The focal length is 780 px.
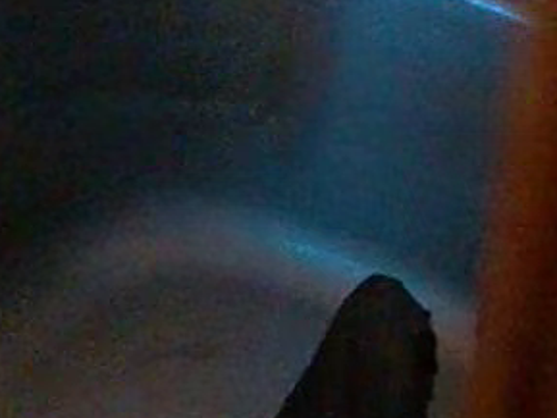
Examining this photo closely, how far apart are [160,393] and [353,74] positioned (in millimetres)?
167

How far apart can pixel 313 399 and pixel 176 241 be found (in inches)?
12.66

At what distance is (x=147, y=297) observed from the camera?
37.6 centimetres

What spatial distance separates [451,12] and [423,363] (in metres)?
0.29

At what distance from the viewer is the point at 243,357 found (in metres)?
0.36

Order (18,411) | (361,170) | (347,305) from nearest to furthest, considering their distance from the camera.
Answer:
(347,305)
(18,411)
(361,170)

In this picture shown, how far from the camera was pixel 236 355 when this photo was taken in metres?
0.36

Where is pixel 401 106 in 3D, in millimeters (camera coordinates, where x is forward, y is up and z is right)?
(363, 48, 58)

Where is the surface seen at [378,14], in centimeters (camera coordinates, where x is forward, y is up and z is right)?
(35.0, 8.7, 4.6)

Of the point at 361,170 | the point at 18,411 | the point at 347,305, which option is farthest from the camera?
the point at 361,170

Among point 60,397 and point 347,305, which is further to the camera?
point 60,397

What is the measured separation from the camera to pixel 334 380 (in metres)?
0.07

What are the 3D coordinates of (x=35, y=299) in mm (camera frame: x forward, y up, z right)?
(346, -39, -101)

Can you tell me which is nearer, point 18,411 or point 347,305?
point 347,305

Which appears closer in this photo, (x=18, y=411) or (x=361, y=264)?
(x=18, y=411)

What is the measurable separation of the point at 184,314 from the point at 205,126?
0.293 ft

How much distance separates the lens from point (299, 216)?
398 mm

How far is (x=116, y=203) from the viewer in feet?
1.23

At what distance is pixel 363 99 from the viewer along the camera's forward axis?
367 millimetres

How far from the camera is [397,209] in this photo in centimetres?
38.4

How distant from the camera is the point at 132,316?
1.207ft

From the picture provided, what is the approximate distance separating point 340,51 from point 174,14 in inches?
2.92

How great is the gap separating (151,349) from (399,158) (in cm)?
14.5
